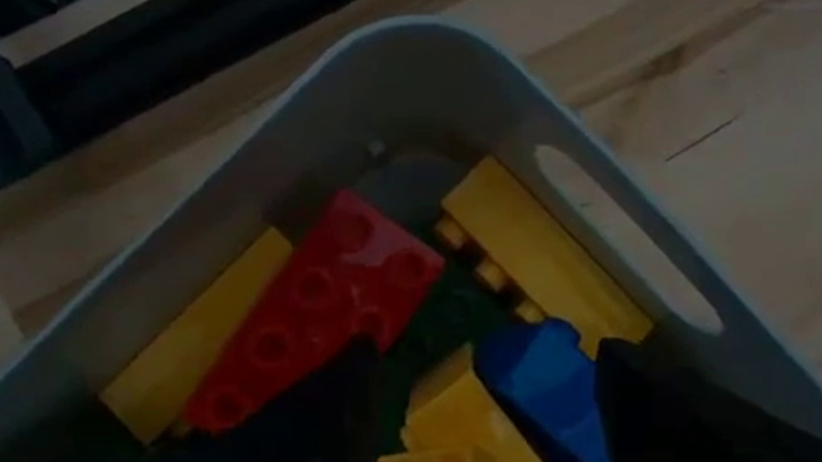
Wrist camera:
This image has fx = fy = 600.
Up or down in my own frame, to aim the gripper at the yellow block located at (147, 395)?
down
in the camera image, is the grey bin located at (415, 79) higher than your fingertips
yes
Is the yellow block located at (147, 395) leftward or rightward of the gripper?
left
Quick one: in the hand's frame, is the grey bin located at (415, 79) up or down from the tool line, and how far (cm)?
up 4.9cm
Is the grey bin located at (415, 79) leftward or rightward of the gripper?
left
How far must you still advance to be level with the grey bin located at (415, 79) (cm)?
about 4.3cm
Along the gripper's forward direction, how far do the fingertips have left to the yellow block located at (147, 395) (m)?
about 0.033m
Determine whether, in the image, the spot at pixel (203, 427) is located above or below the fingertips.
below
